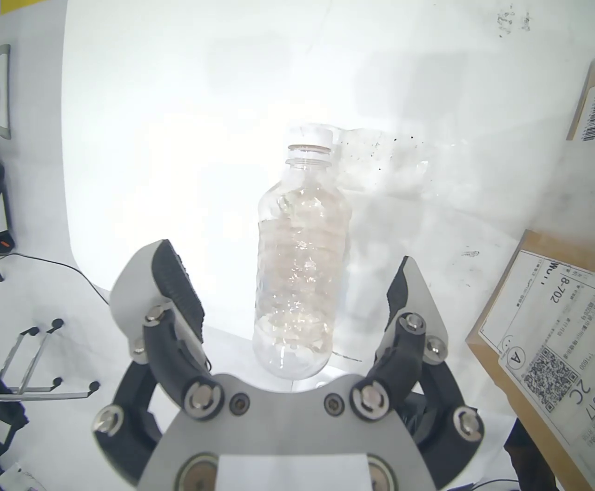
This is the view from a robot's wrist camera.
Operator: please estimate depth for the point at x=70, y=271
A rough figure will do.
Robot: 118 cm
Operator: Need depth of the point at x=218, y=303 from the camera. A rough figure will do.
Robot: 24 cm
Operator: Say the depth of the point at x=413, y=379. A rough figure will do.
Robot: 7 cm
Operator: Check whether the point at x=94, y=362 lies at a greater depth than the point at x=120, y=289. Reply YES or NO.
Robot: YES
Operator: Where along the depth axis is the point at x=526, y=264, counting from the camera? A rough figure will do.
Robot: 15 cm
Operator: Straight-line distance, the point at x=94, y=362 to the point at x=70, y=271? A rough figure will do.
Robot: 62 cm
